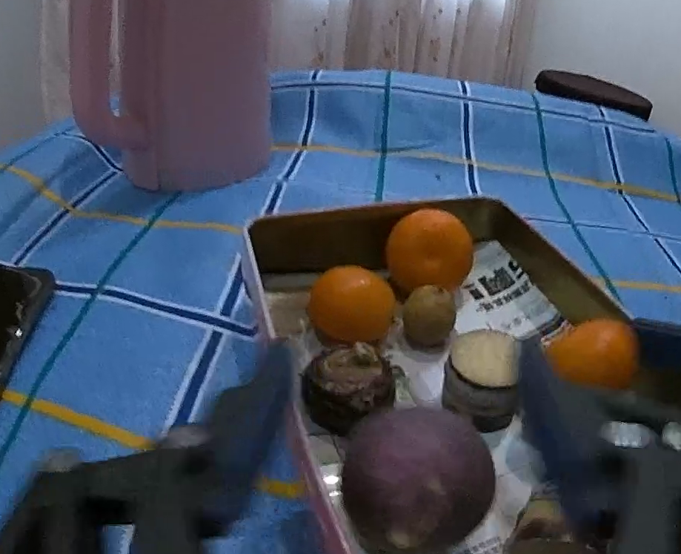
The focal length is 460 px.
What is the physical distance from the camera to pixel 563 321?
0.218 metres

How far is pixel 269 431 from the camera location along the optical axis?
3.46 inches

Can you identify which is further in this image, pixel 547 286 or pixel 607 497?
pixel 547 286

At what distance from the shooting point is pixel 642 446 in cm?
6.8

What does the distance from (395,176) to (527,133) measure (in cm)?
14.8

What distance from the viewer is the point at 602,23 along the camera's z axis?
1.902 metres

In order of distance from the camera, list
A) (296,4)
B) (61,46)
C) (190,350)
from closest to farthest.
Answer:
(190,350) < (61,46) < (296,4)

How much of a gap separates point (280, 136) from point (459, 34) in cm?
163.0

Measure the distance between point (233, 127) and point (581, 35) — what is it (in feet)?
8.263

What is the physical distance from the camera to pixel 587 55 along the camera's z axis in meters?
2.047

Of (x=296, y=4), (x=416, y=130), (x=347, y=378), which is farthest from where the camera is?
(x=296, y=4)

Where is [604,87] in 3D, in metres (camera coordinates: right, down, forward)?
(1.283, -0.919, 1.809)

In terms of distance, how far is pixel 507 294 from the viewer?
244 mm

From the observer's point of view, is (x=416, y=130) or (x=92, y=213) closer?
(x=92, y=213)

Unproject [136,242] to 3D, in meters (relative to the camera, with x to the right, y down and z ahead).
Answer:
(-0.133, -0.019, 0.273)

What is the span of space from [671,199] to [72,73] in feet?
1.760

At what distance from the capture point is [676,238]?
1.038 ft

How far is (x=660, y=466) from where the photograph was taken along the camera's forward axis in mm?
61

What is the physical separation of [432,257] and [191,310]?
0.128 m

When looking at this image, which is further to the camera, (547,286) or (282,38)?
(282,38)

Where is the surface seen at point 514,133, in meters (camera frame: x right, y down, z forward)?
(0.168, -0.138, 0.401)

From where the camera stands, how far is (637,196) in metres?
0.370

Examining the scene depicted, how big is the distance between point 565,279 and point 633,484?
0.172 metres
